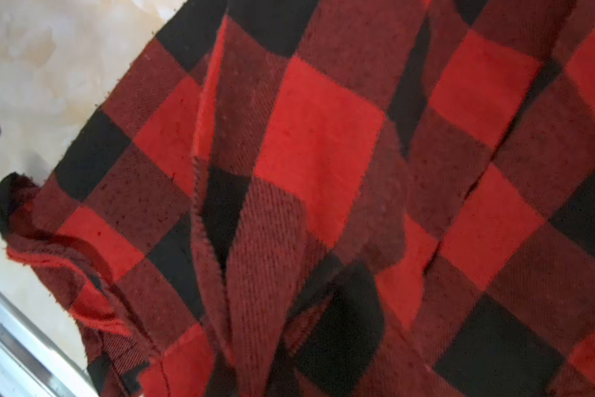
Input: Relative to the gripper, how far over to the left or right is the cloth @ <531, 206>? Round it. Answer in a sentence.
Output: To be in line with the cloth @ <531, 206>, the fingertips should slide 4 inches to the right.
